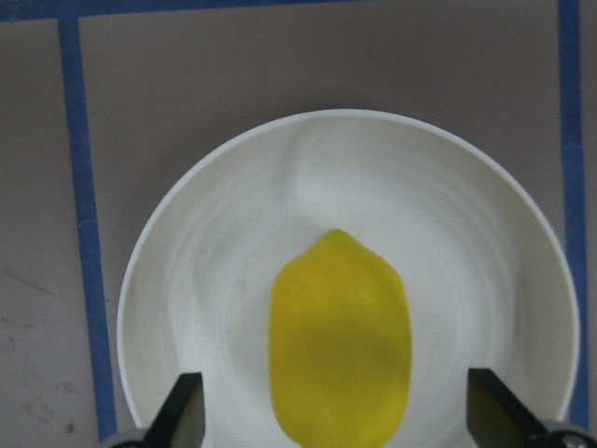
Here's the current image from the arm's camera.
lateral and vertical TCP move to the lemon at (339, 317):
2 mm to the right and 25 mm up
